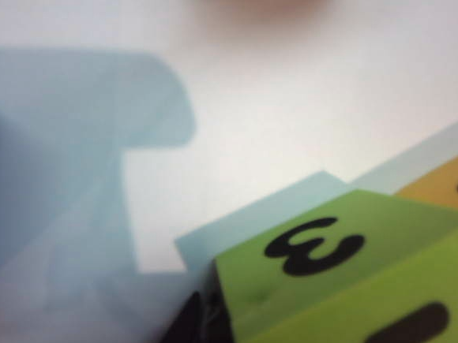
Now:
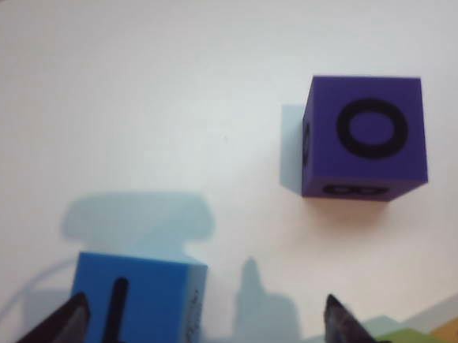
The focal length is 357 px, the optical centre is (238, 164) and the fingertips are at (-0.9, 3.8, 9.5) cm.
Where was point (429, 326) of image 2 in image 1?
[398, 181]
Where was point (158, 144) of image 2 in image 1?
out of view
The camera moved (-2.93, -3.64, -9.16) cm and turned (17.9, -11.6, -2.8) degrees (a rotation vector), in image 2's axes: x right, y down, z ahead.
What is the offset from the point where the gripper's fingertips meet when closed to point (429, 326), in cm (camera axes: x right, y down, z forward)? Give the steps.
Same point in image 1: (398, 181)
Lens distortion: small
Corrected for the turn = (398, 181) rotated by (-17.9, 11.6, 2.8) degrees = (508, 321)
Shift in x = 508 − 429 = 79 px
Pixels from centre = 508 − 238 = 270 px
Depth = (focal length × move right − pixels from centre × move ahead) ÷ shift = (357 × (-2.93) − 270 × (-9.16)) ÷ 79 = (-1046.01 − (-2473.2)) ÷ 79 = 1427.19 ÷ 79 = 18.1 cm
Right of the camera = (x − centre x) × depth ÷ focal length = (429 − 238) × 18.1 ÷ 357 = 9.7 cm
Down from the camera = (y − centre y) × depth ÷ focal length = (326 − 164) × 18.1 ÷ 357 = 8.2 cm
Offset = (right, down, depth) − fingertips = (9.7, 8.2, 18.1) − (-0.9, 3.8, 9.5) = (10.6, 4.4, 8.6) cm
Would closing now pinch that exact spot? no
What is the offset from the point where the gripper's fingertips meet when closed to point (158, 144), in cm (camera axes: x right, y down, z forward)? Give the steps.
Same point in image 1: out of view, so can't triangulate
Depth by eye ≈ 22.7 cm
Right of the camera = (x − centre x) × depth ÷ focal length = (158 − 238) × 22.7 ÷ 357 = -5.1 cm
Down from the camera = (y − centre y) × depth ÷ focal length = (144 − 164) × 22.7 ÷ 357 = -1.3 cm
Offset = (right, down, depth) − fingertips = (-5.1, -1.3, 22.7) − (-0.9, 3.8, 9.5) = (-4.2, -5.1, 13.2) cm
Would closing now pinch that exact spot? no
